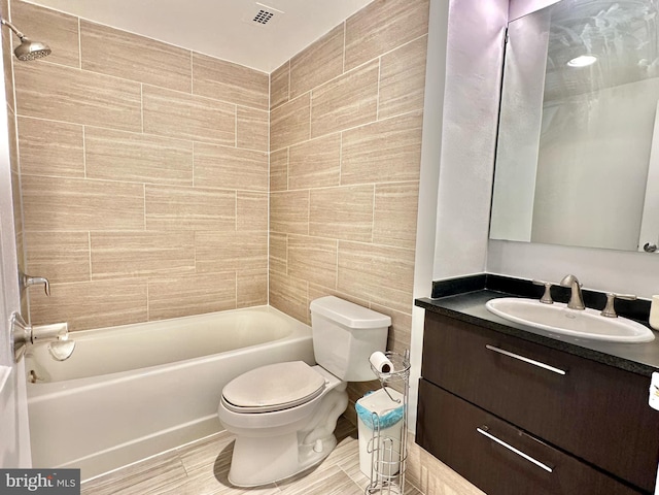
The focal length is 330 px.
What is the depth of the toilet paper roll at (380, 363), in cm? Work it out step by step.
Edge pixels: (373, 352), (390, 373)
Real span ≈ 11.6 cm
Span in the image = √((390 − 373)² + (373 − 352)²) = 27 px
Depth = focal length × real span ÷ span in the image = 330 × 11.6 ÷ 27 = 141.8 cm
